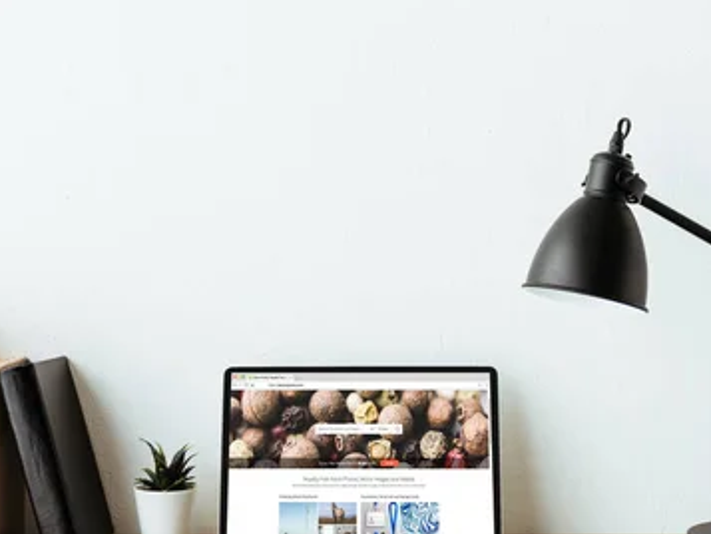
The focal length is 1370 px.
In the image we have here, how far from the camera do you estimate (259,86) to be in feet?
5.65

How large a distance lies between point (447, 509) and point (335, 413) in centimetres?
18

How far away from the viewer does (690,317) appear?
1723 mm

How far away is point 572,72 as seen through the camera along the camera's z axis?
1713 millimetres

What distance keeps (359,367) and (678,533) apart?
46 cm

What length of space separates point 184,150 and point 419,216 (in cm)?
31

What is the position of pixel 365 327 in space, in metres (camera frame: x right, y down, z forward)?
(0.01, 0.08, 1.73)

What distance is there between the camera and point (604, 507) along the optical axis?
174 cm

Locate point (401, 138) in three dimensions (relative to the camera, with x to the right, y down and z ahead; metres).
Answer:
(0.06, -0.16, 1.72)

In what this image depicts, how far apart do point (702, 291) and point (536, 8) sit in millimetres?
413

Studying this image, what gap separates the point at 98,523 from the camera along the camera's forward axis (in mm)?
1680

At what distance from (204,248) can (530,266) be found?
421 millimetres

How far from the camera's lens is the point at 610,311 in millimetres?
1730

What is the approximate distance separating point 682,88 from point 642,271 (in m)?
0.30

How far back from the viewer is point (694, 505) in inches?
68.3

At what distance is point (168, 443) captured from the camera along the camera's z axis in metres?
1.75

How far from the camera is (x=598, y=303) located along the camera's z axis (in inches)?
68.1

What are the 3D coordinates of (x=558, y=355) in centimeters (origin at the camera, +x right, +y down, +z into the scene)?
(26, 11, 173)
